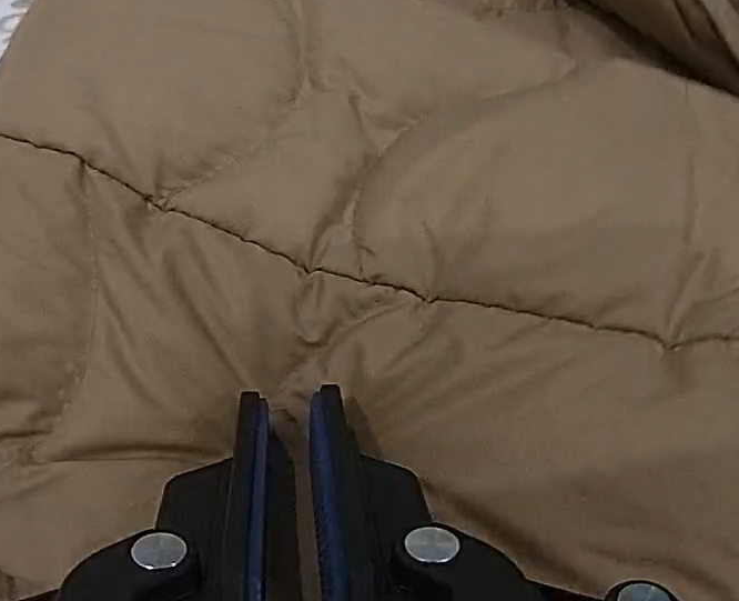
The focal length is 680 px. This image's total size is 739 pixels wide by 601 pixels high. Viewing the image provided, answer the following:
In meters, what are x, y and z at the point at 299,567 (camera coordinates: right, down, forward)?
(-0.010, 0.042, 0.103)

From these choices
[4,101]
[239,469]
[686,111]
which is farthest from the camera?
[686,111]

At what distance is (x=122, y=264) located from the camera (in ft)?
0.415

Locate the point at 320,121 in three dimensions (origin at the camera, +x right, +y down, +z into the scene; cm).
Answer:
(-1.0, -3.8, 14.4)

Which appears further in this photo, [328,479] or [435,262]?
[435,262]

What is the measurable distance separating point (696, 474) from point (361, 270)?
7.6 centimetres

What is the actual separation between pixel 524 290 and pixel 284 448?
0.181 feet

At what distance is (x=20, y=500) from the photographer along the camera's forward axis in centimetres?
10.5

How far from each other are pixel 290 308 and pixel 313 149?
0.035 meters

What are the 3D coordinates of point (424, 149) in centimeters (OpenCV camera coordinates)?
(1.2, -3.1, 14.1)

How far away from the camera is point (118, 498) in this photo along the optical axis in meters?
0.108

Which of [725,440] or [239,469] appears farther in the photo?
[725,440]

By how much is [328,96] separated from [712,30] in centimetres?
11.1

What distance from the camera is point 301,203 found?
0.444ft

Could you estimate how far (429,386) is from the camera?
0.408 ft

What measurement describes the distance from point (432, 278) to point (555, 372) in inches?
1.17

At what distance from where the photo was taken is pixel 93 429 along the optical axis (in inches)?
4.46

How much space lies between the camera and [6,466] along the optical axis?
0.111 metres

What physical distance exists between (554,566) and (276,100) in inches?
4.31

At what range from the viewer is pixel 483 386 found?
12.4 cm

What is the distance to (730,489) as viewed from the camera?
0.117 m

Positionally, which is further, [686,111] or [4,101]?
[686,111]

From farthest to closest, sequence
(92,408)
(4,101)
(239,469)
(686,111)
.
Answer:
(686,111)
(4,101)
(92,408)
(239,469)
